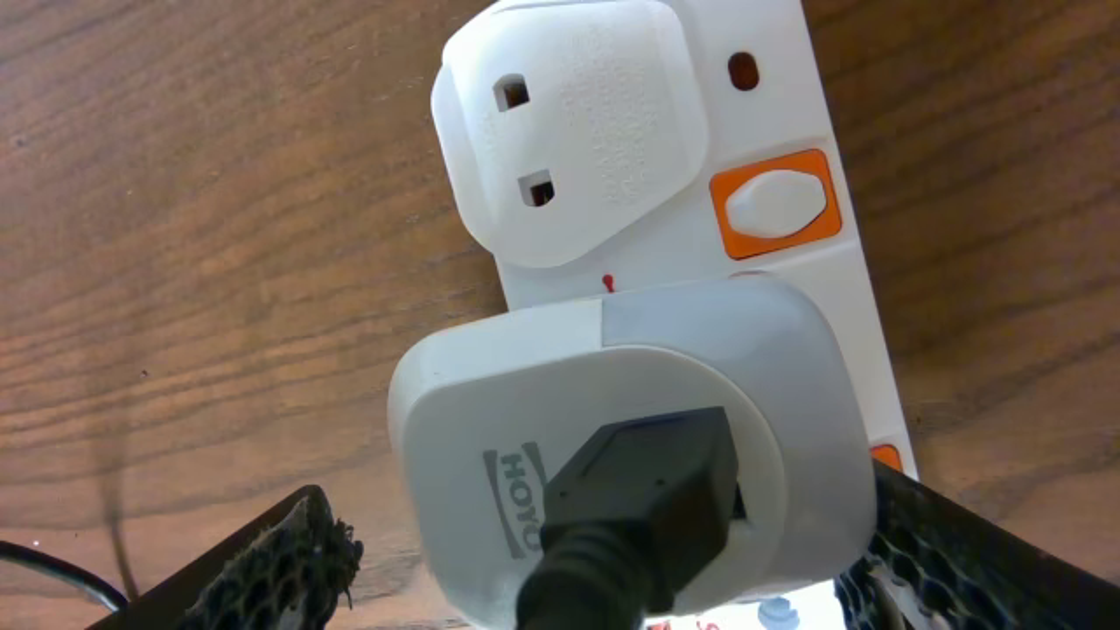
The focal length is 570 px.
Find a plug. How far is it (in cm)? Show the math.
Location: (569, 107)
Endpoints: (445, 156), (699, 89)
Apparent size = √((699 - 445)² + (156 - 89)²) = 263 px
Real size ≈ 4.6 cm
Depth = focal length · real size / apparent size = 570 · 4.6 / 263 = 10.0 cm
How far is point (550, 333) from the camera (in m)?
0.08
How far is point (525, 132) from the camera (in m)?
0.10
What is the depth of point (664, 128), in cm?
9.5
